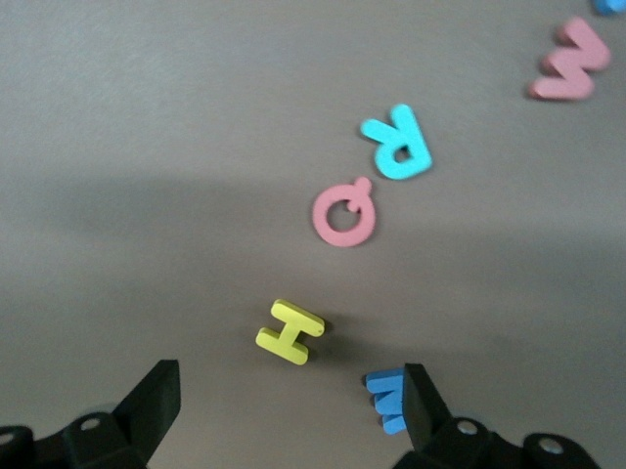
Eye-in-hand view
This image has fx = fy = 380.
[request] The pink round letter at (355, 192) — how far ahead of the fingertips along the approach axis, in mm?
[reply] 37 millimetres
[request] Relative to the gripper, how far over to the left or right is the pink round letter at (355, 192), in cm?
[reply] right: 3.0 centimetres
